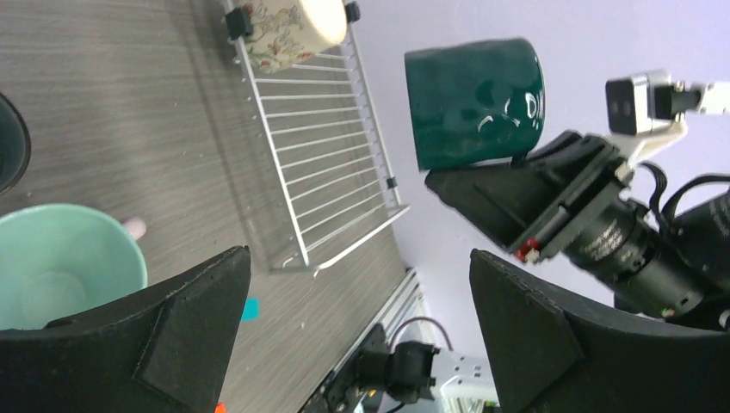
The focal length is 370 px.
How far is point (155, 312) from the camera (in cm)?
8.3
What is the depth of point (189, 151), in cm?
43.6
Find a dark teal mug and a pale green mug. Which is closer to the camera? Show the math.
Dark teal mug: pixel (475, 82), depth ≈ 23.5 cm
Pale green mug: pixel (71, 260), depth ≈ 26.1 cm
Depths: 23.5 < 26.1
Closer to the camera: dark teal mug
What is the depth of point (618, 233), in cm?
25.9
